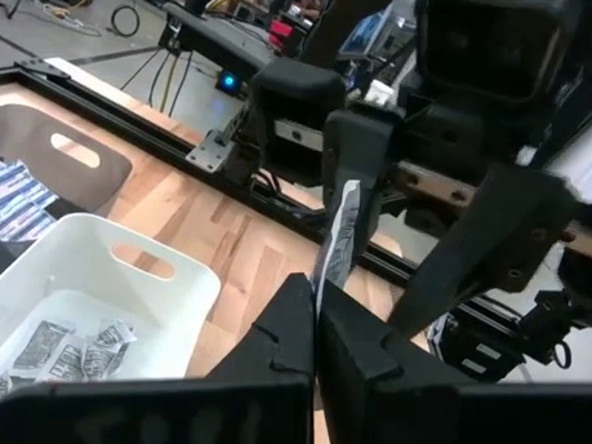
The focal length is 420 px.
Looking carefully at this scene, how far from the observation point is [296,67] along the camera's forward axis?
195 mm

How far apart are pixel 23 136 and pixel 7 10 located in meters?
3.911

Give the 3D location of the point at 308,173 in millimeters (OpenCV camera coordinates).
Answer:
(7, -26, 222)

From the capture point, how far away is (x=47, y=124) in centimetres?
43.0

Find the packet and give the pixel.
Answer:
[339,239]

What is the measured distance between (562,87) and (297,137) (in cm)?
10.8

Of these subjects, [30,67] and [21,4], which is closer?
[30,67]

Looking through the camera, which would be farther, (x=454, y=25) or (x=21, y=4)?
(x=21, y=4)

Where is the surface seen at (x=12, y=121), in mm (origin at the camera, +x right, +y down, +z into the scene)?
(-293, -103, 414)

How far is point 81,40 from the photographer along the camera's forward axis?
356.3 cm

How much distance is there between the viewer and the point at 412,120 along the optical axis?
0.572ft

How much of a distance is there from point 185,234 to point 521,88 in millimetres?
440

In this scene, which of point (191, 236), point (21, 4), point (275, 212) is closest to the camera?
point (191, 236)

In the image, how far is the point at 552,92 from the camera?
15.2 cm

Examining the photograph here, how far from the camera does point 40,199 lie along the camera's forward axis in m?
0.401

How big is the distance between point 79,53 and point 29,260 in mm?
3690

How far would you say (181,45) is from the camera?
1.021 meters

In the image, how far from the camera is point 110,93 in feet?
2.478
